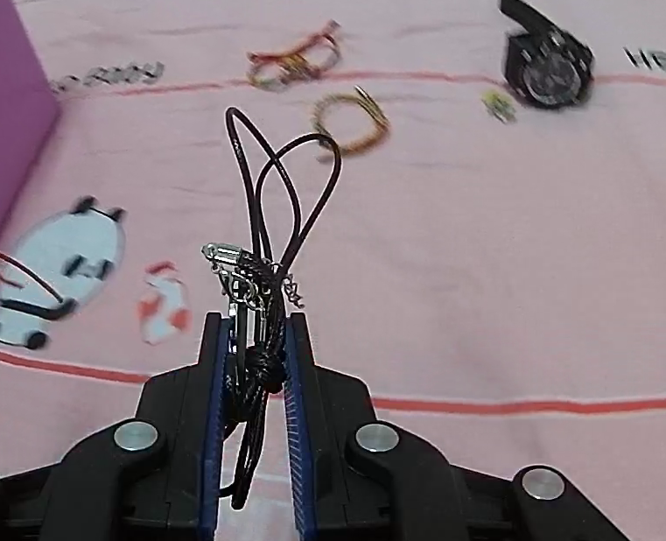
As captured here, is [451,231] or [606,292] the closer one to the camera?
[606,292]

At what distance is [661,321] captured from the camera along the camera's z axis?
24.4 cm

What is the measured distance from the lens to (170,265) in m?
0.31

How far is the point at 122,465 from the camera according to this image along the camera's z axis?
0.07m

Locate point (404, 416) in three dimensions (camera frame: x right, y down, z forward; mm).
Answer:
(34, 68, 244)

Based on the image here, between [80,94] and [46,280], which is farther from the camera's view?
[80,94]

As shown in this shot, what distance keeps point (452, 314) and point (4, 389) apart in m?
0.26

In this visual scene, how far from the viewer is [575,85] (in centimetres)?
33.6

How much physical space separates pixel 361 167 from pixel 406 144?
3.6cm

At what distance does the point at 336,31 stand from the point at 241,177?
0.19 metres

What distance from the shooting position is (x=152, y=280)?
0.31 metres

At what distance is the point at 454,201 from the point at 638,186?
12.2 centimetres

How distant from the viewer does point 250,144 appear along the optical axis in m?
0.36

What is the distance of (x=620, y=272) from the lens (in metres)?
0.26

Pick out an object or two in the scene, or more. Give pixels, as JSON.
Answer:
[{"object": "black cord necklace", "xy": [281, 182]}]

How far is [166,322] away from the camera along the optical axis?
0.946ft

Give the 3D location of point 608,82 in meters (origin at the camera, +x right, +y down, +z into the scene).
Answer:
(0.213, -0.132, 0.350)

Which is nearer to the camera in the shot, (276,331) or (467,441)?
(276,331)
